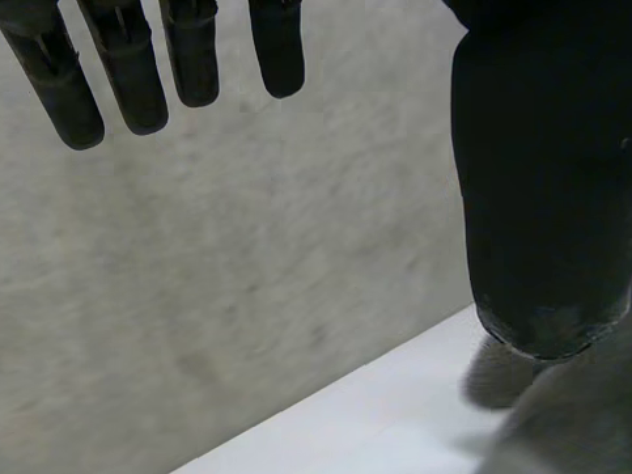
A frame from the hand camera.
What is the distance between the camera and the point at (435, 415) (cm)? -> 59.2 cm.
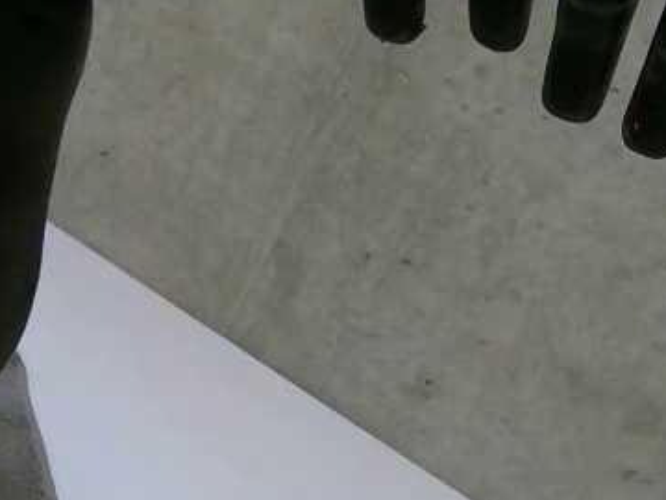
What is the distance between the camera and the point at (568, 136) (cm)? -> 64.2 cm.
